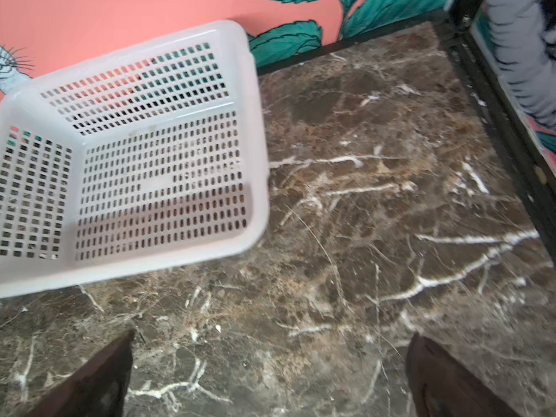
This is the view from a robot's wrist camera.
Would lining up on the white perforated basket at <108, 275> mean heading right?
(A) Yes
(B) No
(B)
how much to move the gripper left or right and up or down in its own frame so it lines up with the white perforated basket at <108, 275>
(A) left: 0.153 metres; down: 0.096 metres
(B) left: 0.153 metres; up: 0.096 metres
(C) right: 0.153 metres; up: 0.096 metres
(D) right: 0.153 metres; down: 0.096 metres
(A)
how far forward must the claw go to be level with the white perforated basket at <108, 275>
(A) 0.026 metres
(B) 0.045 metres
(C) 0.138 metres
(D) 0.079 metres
(C)
